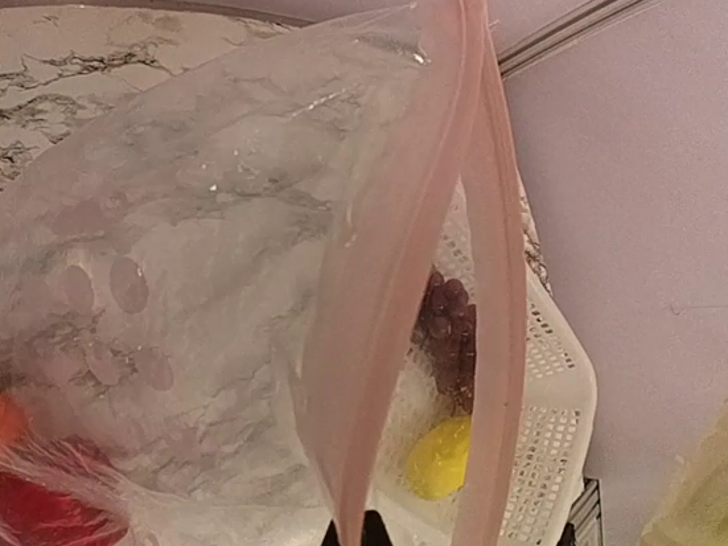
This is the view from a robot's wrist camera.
Next, the distance between the zip-top bag located at (186, 235) and the surface at (271, 480). (Unit: meters)

0.200

Determine whether the surface at (97, 267) is positioned at a distance of less than 0.5 metres from the camera.

Yes.

Need depth of the zip-top bag located at (186, 235) from the camera. (Unit: meters)

0.316

What is the depth value of the surface at (9, 160), in meters?

0.248

What's the distance to the surface at (75, 468) from the camera position, in meters?

0.236

